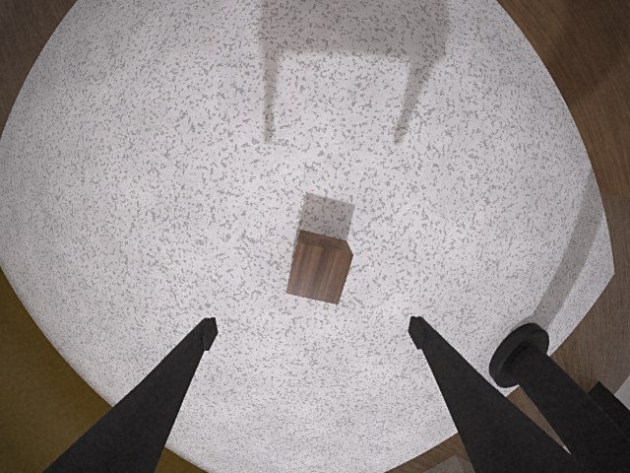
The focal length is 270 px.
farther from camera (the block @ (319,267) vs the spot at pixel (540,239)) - the spot at pixel (540,239)
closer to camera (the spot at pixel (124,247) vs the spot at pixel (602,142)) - the spot at pixel (124,247)
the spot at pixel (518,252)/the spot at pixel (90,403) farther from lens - the spot at pixel (90,403)
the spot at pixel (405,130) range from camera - 196 millimetres
